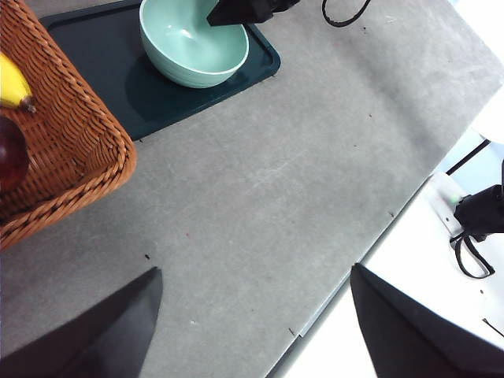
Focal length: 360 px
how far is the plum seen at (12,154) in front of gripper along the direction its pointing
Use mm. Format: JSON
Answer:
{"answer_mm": 153}
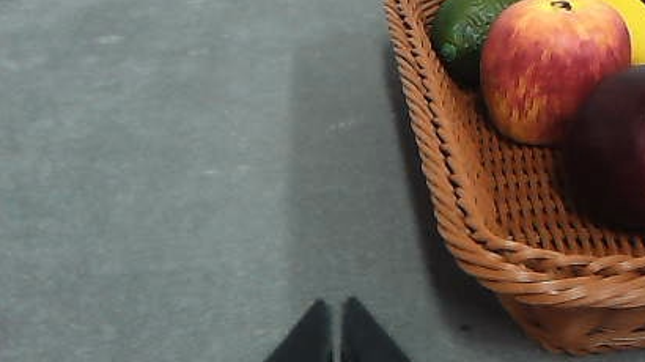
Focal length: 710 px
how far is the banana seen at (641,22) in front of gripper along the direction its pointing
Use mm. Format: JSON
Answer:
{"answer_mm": 265}
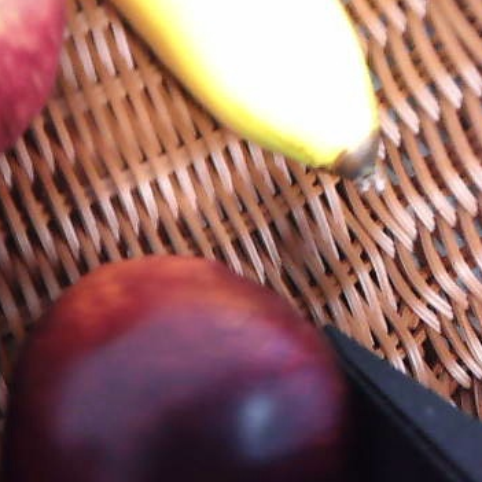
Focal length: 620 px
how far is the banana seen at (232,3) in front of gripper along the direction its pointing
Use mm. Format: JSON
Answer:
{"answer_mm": 25}
